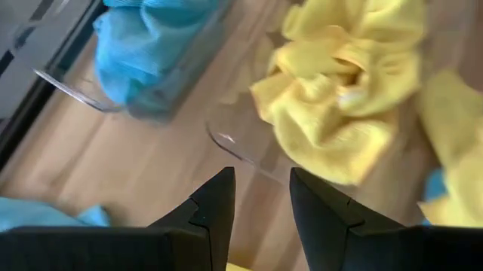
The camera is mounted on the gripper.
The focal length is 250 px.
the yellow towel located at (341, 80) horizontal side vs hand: right
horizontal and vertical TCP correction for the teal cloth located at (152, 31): left: 10.4 cm; up: 7.4 cm
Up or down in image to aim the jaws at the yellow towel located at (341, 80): up
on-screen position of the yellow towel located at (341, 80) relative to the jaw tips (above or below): above
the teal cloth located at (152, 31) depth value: 24.8 cm
